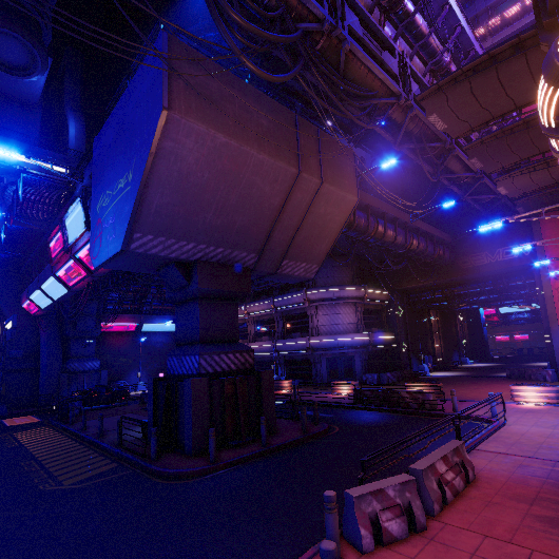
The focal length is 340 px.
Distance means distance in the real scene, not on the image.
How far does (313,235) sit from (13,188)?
36386 millimetres

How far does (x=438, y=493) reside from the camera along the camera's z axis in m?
6.64

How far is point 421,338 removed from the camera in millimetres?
38956

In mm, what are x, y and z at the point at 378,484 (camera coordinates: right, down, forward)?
(1874, 3890, 6080)

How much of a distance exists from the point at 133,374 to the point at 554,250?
140 ft

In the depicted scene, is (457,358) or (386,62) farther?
(457,358)

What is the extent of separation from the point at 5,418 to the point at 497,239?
42237 millimetres

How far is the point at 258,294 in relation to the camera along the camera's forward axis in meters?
40.3

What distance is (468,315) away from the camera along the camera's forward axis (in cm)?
5242

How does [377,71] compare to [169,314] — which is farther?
[169,314]

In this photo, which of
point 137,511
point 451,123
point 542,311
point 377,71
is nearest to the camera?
point 137,511

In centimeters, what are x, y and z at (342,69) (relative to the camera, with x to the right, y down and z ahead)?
(240, -787, 1303)

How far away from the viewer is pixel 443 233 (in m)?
29.3

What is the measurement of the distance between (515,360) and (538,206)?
3243cm

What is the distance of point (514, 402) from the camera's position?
1683 cm

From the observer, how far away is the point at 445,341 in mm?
43584

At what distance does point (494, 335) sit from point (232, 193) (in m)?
77.0

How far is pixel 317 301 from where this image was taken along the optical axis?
32356mm

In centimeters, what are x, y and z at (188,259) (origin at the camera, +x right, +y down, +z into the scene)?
(-367, -75, 1406)

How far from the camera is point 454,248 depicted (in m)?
31.4

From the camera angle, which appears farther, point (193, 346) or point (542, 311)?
point (542, 311)

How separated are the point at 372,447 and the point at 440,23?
1896 centimetres

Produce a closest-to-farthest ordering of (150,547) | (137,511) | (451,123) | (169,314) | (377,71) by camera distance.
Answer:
(150,547) < (137,511) < (377,71) < (451,123) < (169,314)
